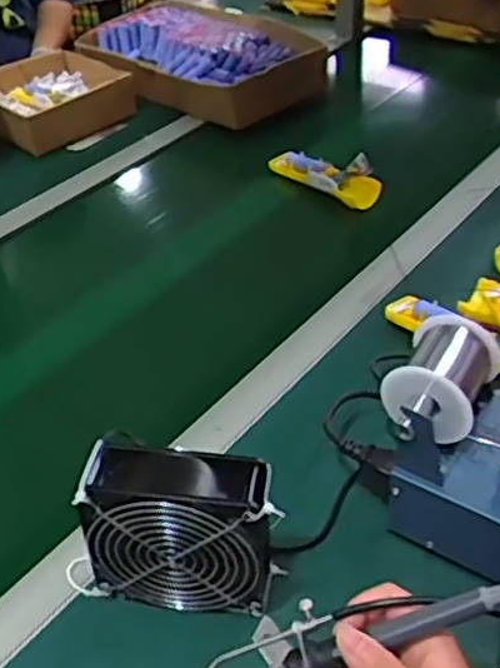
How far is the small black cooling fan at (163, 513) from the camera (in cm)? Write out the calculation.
Endpoints: (77, 514), (281, 514)
True size ≈ 14.0 cm
Apparent size = 281 − 77 = 204 px
Focal length ≈ 780 px
Distance = focal length × true size / apparent size = 780 × 14.0 / 204 = 53.5 cm
